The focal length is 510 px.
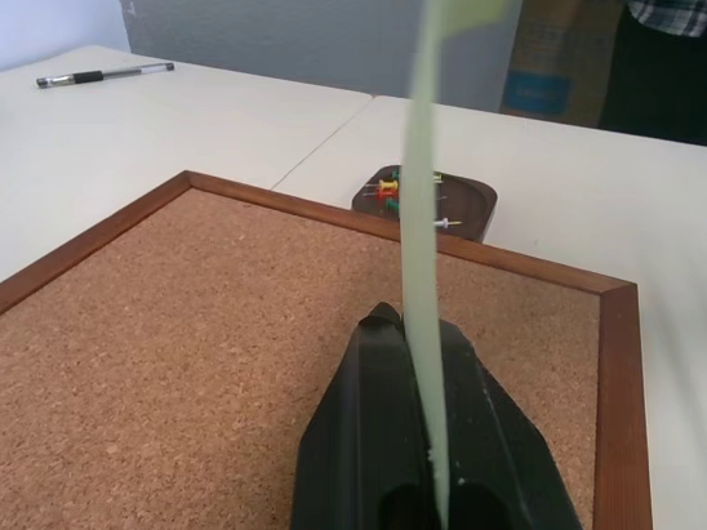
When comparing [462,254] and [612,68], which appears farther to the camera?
[612,68]

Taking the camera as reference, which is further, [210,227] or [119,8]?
[119,8]

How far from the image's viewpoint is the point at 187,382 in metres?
0.202

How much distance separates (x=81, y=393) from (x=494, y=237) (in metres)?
0.242

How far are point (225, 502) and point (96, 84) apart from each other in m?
0.531

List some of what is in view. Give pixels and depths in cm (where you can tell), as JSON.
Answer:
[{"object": "small dark tray", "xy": [468, 203], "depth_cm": 34.6}, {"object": "note", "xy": [417, 215]}]

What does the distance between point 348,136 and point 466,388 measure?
41.9cm

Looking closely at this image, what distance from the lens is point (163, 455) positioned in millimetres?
174

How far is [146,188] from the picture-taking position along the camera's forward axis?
35.7 centimetres

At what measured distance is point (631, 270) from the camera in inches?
11.67

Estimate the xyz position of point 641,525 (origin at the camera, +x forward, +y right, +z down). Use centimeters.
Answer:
(16.0, 9.5, 8.6)

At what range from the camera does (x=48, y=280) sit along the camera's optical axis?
9.84 inches

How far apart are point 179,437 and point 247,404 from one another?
0.027 m

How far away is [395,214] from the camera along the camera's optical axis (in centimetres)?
32.6

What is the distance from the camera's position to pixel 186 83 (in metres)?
0.576

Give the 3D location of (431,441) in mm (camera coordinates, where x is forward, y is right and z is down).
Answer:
(61, 10, 22)

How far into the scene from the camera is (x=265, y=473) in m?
0.171

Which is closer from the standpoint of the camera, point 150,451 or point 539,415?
point 150,451
